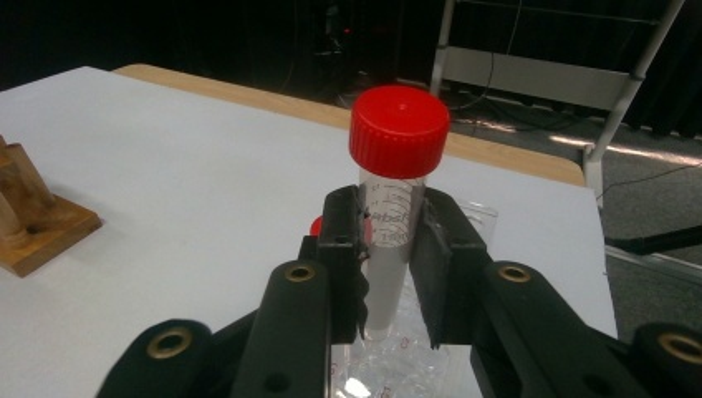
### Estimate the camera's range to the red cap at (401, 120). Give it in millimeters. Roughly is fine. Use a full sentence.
The red cap at (401, 120) lies at roughly 62 mm from the camera.

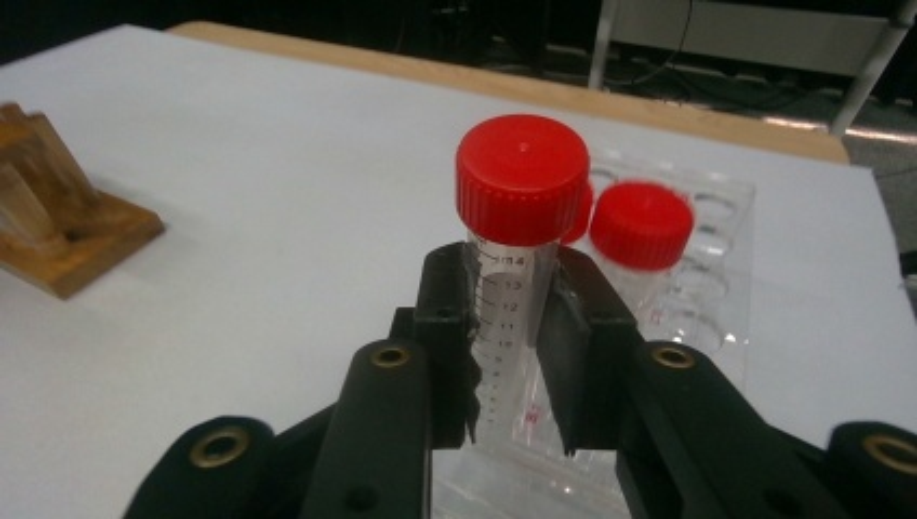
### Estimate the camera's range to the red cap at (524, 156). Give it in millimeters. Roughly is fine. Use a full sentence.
The red cap at (524, 156) lies at roughly 60 mm from the camera.

